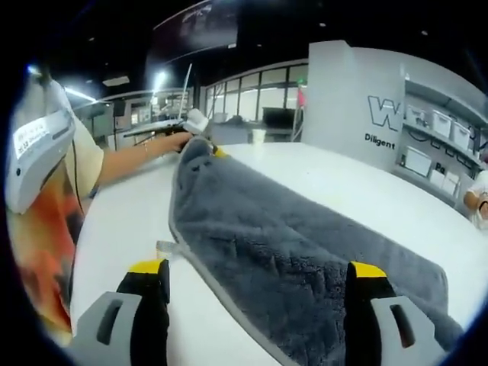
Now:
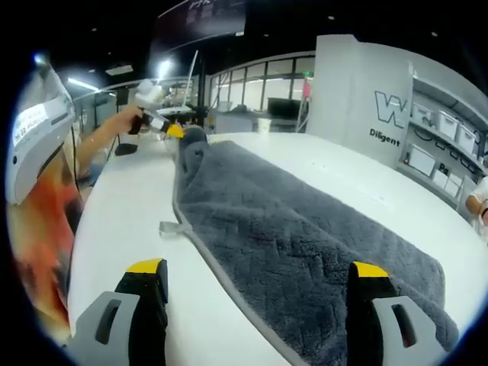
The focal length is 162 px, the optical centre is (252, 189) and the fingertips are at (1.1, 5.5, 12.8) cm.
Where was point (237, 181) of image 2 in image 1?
[233, 198]
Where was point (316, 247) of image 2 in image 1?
[317, 262]
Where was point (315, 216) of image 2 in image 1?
[313, 232]
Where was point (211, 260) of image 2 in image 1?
[211, 281]
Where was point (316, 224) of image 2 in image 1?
[315, 240]
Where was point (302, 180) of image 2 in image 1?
[298, 193]
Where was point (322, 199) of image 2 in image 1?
[320, 212]
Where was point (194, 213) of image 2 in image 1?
[191, 234]
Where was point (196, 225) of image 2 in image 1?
[193, 246]
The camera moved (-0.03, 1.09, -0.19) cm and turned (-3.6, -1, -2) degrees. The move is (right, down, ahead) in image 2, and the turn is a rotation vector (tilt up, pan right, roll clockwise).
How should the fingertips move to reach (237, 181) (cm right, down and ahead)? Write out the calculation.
In image 1: (233, 198)
Lens distortion: small
With the camera's turn undone = (233, 198) rotated by (3.6, 1, 2) degrees = (236, 187)
Shift in y = 187 - 181 = 6 px, too small to triangulate
Estimated depth ≈ 31.0 cm
Right of the camera = (x - centre x) * depth / focal length = (237 - 252) * 31.0 / 162 = -2.9 cm
Down from the camera = (y - centre y) * depth / focal length = (181 - 189) * 31.0 / 162 = -1.5 cm
Offset = (right, down, depth) - fingertips = (-2.9, -1.5, 31.0) - (1.1, 5.5, 12.8) = (-4.0, -7.0, 18.2) cm
Is that point where the fingertips would close? no
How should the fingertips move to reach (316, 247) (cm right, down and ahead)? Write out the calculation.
In image 1: (317, 262)
Lens distortion: too large to triangulate
Estimated depth ≈ 16.8 cm
Right of the camera ≈ 7.4 cm
Down from the camera ≈ 6.7 cm
Offset = (right, down, depth) - fingertips = (7.4, 6.7, 16.8) - (1.1, 5.5, 12.8) = (6.3, 1.2, 4.0) cm
Is that point where the fingertips would close? no
